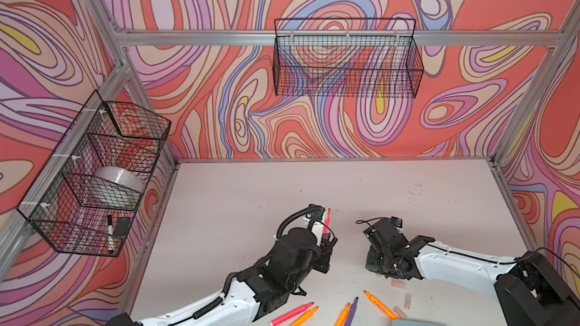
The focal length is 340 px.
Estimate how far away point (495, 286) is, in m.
0.485
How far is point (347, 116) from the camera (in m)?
1.155
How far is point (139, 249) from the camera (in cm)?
104.5
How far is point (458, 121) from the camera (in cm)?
118.2
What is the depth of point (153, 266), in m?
0.968
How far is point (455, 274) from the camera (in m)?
0.586
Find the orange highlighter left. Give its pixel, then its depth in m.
(298, 322), 0.858 m
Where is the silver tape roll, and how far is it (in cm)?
(118, 186), 71.2 cm
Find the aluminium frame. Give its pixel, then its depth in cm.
(131, 72), 96.9 cm
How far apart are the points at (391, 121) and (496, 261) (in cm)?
73.3
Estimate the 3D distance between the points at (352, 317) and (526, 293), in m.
0.478
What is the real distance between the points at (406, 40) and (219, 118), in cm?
63.5
